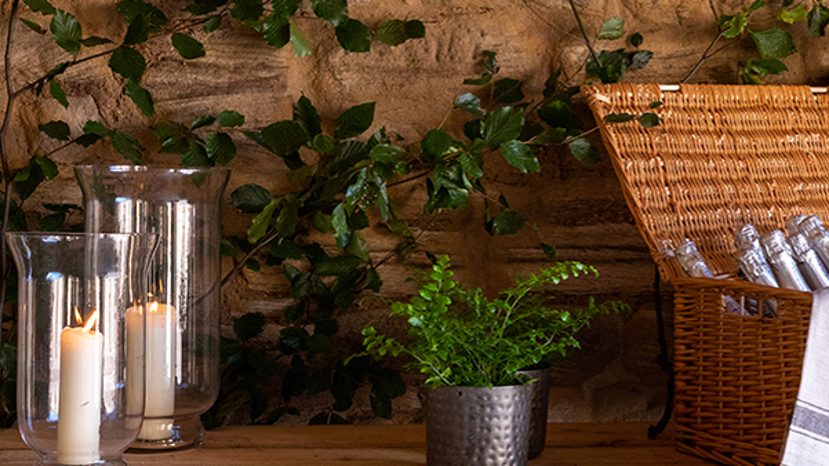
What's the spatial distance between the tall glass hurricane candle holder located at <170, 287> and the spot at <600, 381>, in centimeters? around 63 cm
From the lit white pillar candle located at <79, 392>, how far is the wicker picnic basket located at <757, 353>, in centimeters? around 76 cm
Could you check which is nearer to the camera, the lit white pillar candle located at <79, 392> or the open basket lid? the lit white pillar candle
